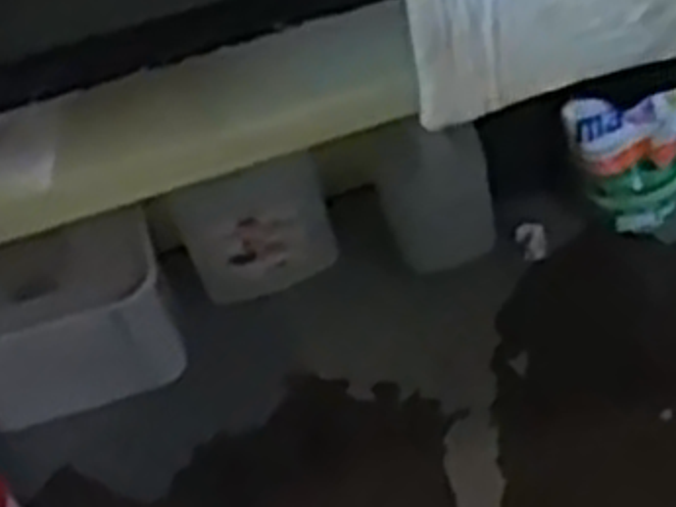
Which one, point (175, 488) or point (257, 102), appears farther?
point (175, 488)

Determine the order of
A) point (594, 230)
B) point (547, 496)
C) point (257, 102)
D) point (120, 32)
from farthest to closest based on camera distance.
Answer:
point (594, 230) > point (547, 496) > point (257, 102) > point (120, 32)

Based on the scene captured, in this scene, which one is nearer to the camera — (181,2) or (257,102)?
(181,2)

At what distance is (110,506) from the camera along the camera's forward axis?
1777mm

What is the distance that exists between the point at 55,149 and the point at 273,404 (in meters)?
0.785

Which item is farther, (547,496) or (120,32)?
(547,496)

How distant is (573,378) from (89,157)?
33.90 inches

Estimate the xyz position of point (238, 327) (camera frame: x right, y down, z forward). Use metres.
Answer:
(-0.127, 0.096, 1.881)

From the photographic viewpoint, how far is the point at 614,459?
5.550 feet

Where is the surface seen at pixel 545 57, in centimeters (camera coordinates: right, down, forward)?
(14.6, -13.8, 100.7)

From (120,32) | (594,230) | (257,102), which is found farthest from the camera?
(594,230)

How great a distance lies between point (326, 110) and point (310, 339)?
851mm

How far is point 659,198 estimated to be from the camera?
70.57 inches

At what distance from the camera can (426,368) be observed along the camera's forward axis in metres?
1.857

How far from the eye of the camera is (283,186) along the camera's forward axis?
5.835 feet

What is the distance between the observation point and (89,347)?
1723mm

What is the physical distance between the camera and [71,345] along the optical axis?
1.708 meters

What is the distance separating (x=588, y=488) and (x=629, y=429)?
93mm

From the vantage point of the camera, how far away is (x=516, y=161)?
1762mm

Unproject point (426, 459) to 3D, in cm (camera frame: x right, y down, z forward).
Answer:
(10.5, 24.4, 170.9)

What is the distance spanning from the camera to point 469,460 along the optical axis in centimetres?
170.4

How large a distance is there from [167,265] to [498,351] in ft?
1.458

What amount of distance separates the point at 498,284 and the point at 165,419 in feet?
1.483
